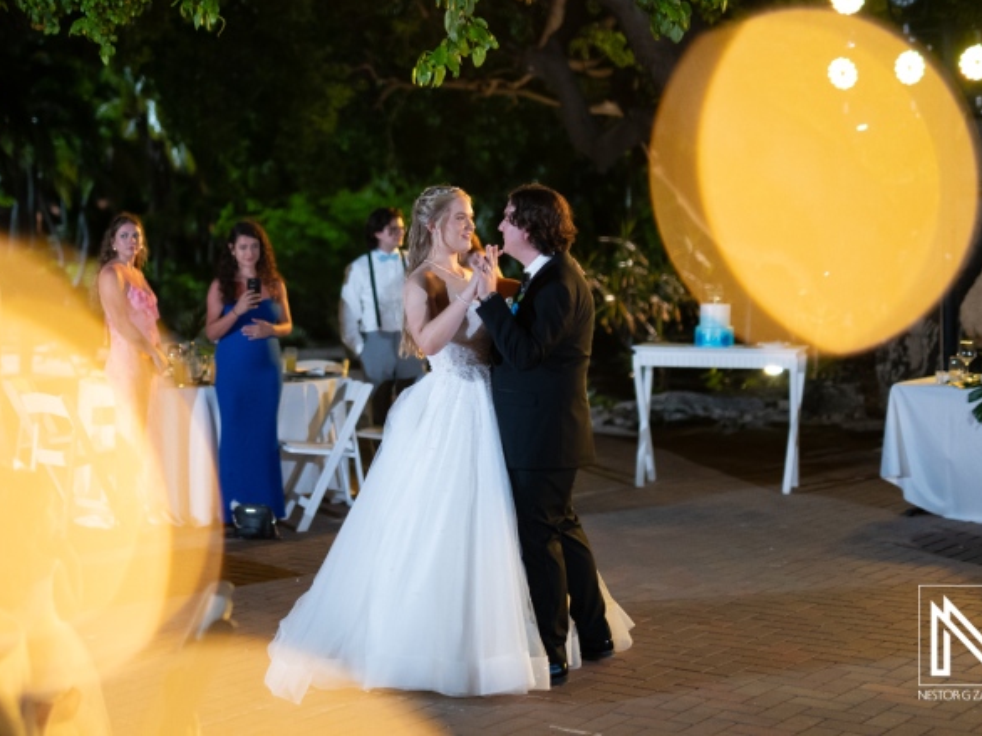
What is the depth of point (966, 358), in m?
10.33
